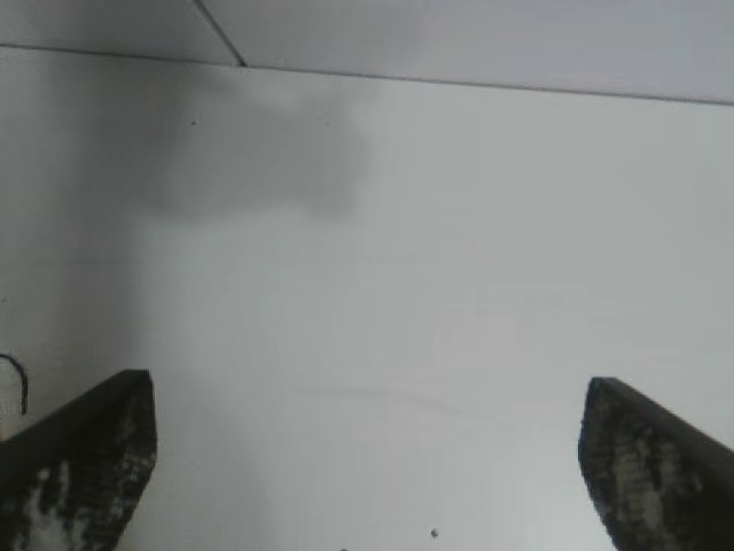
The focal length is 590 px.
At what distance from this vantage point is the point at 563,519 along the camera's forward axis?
0.978 feet

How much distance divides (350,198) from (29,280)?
17.6 cm

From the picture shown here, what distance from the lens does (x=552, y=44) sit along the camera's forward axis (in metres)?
0.273

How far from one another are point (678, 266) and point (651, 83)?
95mm

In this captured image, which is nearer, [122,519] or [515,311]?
[122,519]

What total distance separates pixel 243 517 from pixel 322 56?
0.787 ft

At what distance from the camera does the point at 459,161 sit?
0.312m

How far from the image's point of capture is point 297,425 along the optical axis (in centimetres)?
30.5

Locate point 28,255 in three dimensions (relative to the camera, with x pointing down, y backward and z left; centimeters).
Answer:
(-0.4, -31.5, 18.2)

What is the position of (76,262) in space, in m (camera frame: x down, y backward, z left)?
(0.000, -0.315, 0.156)

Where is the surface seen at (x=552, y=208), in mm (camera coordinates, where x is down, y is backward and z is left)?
(-29, -309, -95)

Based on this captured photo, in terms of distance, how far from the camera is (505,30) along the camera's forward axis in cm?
26.3

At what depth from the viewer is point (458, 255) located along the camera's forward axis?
30.9cm

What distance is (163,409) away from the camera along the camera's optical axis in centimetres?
30.8

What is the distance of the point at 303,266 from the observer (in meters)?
0.311

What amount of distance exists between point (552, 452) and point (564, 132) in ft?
0.544

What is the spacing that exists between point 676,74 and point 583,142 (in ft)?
0.172

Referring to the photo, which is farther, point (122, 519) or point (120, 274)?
point (120, 274)

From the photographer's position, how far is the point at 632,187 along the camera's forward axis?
1.013ft

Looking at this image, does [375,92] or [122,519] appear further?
[375,92]

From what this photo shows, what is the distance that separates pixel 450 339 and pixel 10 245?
238 mm
